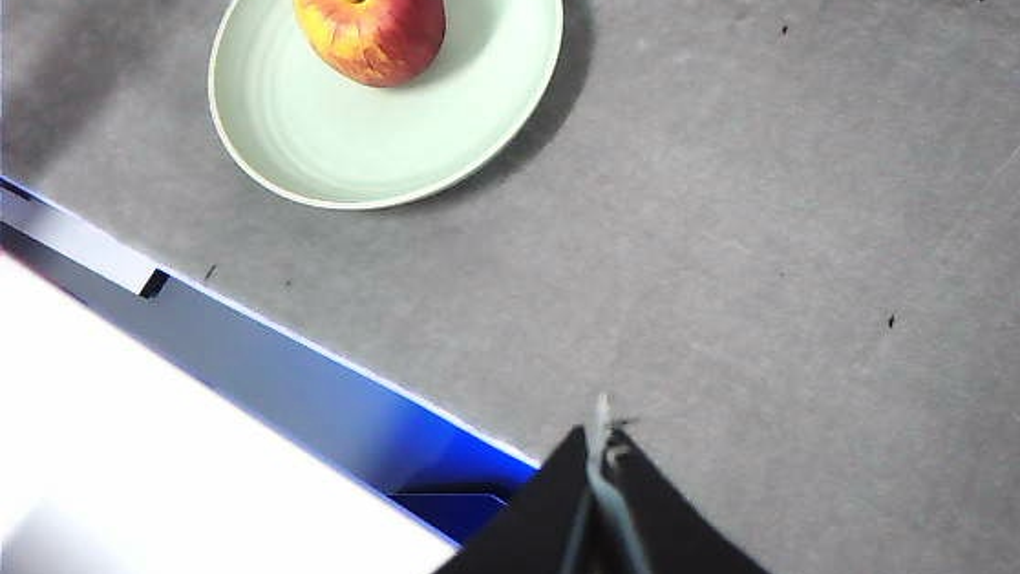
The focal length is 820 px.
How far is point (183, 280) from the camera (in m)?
0.446
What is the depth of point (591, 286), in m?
0.406
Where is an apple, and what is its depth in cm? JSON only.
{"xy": [370, 8], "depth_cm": 40.3}
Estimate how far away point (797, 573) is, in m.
0.348
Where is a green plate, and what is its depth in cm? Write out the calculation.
Position in the image: (459, 57)
Edges: (211, 50), (560, 50)
Size in pixels = 560 - 211 = 349 px
Actual size ≈ 19.9 cm
Depth = focal length × actual size / size in pixels = 820 × 19.9 / 349 = 46.8 cm
